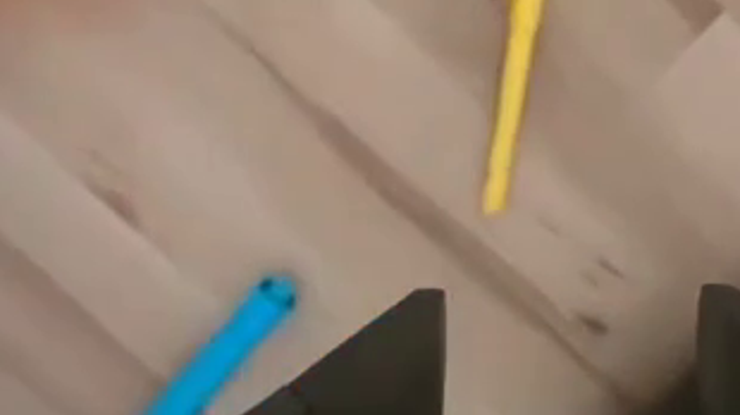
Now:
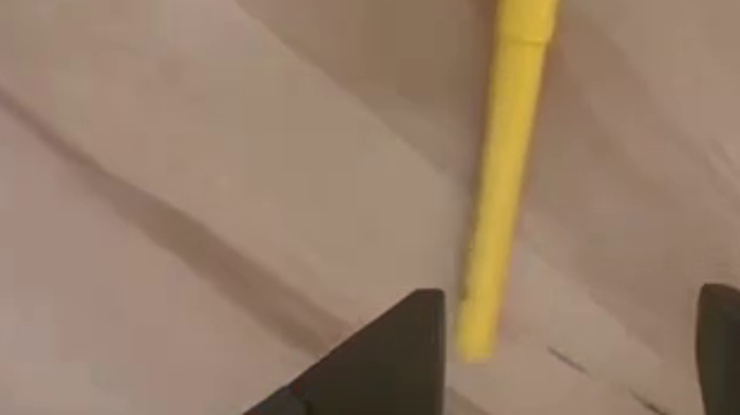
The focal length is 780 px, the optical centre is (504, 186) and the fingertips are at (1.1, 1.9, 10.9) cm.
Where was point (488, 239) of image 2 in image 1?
[501, 140]
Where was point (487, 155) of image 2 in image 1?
[502, 93]
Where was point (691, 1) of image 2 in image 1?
[618, 11]
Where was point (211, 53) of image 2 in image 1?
[364, 36]
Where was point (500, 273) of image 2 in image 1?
[508, 159]
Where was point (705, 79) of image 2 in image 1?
[629, 55]
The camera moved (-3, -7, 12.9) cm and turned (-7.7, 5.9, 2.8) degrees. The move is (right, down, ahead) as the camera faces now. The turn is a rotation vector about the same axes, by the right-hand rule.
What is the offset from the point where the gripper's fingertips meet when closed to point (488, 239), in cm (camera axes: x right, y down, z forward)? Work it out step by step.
Same point in image 1: (501, 140)
Lens distortion: small
Without the rotation = (501, 140) rotated by (7.7, -5.9, -2.8) degrees = (415, 35)
Shift in y = 35 − 239 = -204 px
Pixels from centre = 35 − 186 = -151 px
Depth = (focal length × move down − pixels from centre × move ahead) / shift = (780 × (-7) − (-151) × 12.9) / (-204) = (-5460 − (-1947.9)) / (-204) = -3512.1 / (-204) = 17.2 cm
Right of the camera = (x − centre x) × depth / focal length = (488 − 504) × 17.2 / 780 = -0.4 cm
Down from the camera = (y − centre y) × depth / focal length = (239 − 186) × 17.2 / 780 = 1.2 cm
From the fingertips = (right, down, depth) − fingertips = (-0.4, 1.2, 17.2) − (1.1, 1.9, 10.9) = (-1.5, -0.7, 6.3) cm
Between the fingers? no
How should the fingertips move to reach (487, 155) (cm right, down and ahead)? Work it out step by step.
Same point in image 1: (502, 93)
Lens distortion: small
Without the rotation = (502, 93) rotated by (7.7, -5.9, -2.8) degrees = (413, -14)
Shift in y = -14 − 155 = -169 px
Pixels from centre = -14 − 186 = -200 px
Depth = (focal length × move down − pixels from centre × move ahead) / shift = (780 × (-7) − (-200) × 12.9) / (-169) = (-5460 − (-2580)) / (-169) = -2880 / (-169) = 17.0 cm
Right of the camera = (x − centre x) × depth / focal length = (487 − 504) × 17.0 / 780 = -0.4 cm
Down from the camera = (y − centre y) × depth / focal length = (155 − 186) × 17.0 / 780 = -0.7 cm
From the fingertips = (right, down, depth) − fingertips = (-0.4, -0.7, 17.0) − (1.1, 1.9, 10.9) = (-1.5, -2.6, 6.1) cm
Between the fingers? no
